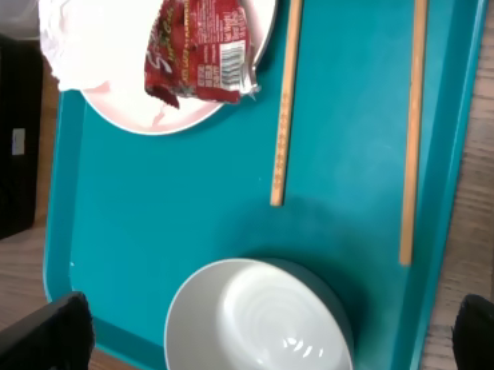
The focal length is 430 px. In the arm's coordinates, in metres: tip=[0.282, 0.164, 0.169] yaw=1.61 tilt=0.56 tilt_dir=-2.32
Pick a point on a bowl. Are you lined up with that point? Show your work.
Bowl: at (258, 333)
Where the gripper would land: (391, 208)
Error right in the image ≈ -0.085 m
Error up in the image ≈ -0.091 m
Image right, in the arm's axes = (cos(yaw), sin(yaw)) = (cos(1.61), sin(1.61)) = (-0.039, 0.999)
Image up, in the arm's axes = (-sin(yaw), cos(yaw)) = (-0.999, -0.039)
Move = error right × image right + error up × image up = -0.085 × (-0.039, 0.999) + (-0.091) × (-0.999, -0.039) = (0.094, -0.081) m
New position = tip + move = (0.282, 0.164) + (0.094, -0.081) = (0.376, 0.083) m
Distance to move = √(0.094² + (-0.081)²) = 0.124 m
Lined up (within 0.02 m)? 0.124 ≥ 0.02, so no
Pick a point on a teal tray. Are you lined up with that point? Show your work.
Teal tray: at (160, 209)
Where the gripper would land: (391, 208)
Error right in the image ≈ -0.170 m
Error up in the image ≈ -0.013 m
Image right, in the arm's axes = (cos(yaw), sin(yaw)) = (cos(1.61), sin(1.61)) = (-0.039, 0.999)
Image up, in the arm's axes = (-sin(yaw), cos(yaw)) = (-0.999, -0.039)
Move = error right × image right + error up × image up = -0.170 × (-0.039, 0.999) + (-0.013) × (-0.999, -0.039) = (0.020, -0.169) m
New position = tip + move = (0.282, 0.164) + (0.020, -0.169) = (0.302, -0.005) m
Distance to move = √(0.020² + (-0.169)²) = 0.170 m
Lined up (within 0.02 m)? 0.170 ≥ 0.02, so no
